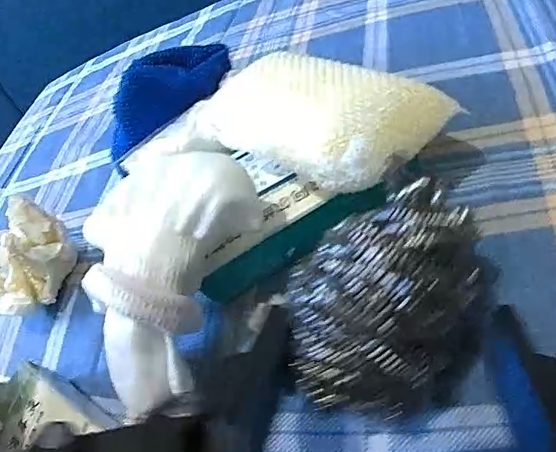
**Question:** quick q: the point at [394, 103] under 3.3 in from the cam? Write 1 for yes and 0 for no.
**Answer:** 0

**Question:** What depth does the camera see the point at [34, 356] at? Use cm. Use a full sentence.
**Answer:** Seen from the camera, the point at [34, 356] lies at a depth of 20.9 cm.

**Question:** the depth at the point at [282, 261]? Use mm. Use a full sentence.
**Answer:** The estimated depth of the point at [282, 261] from the camera is 165 mm.

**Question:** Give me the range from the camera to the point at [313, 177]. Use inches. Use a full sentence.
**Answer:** Seen from the camera, the point at [313, 177] lies at a depth of 5.5 in.

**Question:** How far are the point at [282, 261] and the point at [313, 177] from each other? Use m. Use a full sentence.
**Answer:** The distance from the point at [282, 261] to the point at [313, 177] is 0.038 m.

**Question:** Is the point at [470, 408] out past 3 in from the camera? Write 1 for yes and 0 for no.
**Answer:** 1

